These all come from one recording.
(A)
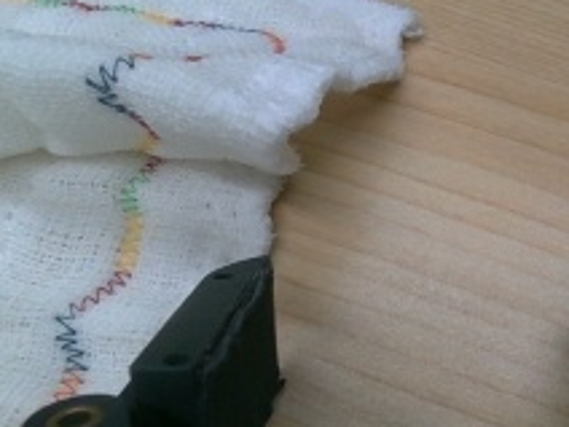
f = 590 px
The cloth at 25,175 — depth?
145 mm.

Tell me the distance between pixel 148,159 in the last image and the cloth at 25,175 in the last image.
30 mm.

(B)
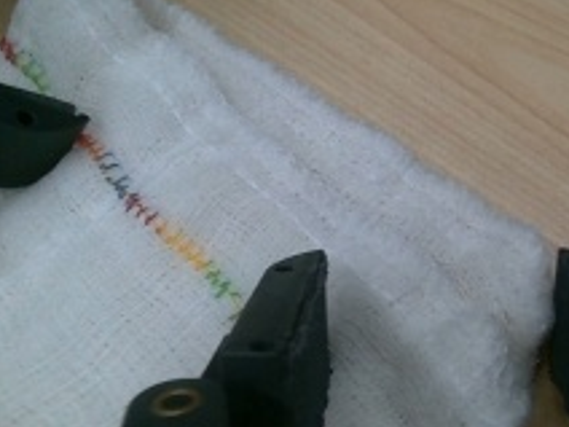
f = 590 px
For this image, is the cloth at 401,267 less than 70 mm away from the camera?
No.

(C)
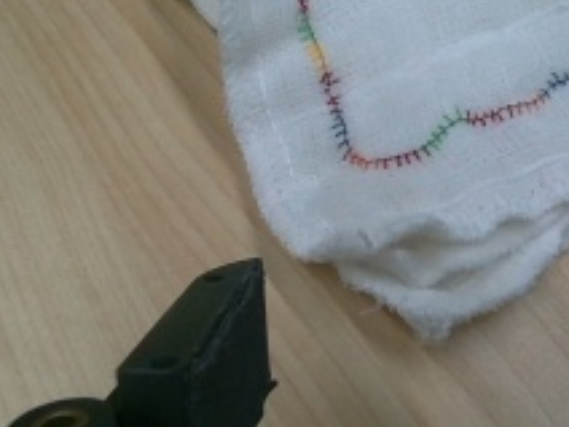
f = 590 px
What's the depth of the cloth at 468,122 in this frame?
155 mm.

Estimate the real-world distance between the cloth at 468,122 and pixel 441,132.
9 mm.

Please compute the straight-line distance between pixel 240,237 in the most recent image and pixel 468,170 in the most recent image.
64 mm.

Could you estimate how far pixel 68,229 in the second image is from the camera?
120 mm.

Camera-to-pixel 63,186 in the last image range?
169 mm.

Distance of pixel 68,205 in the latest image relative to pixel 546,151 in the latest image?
130 mm.

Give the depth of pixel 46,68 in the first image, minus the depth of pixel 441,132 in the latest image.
-34 mm.

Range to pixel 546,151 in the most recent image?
154 mm.

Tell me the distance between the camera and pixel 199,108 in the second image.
134 mm.

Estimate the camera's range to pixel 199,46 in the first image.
158 mm.

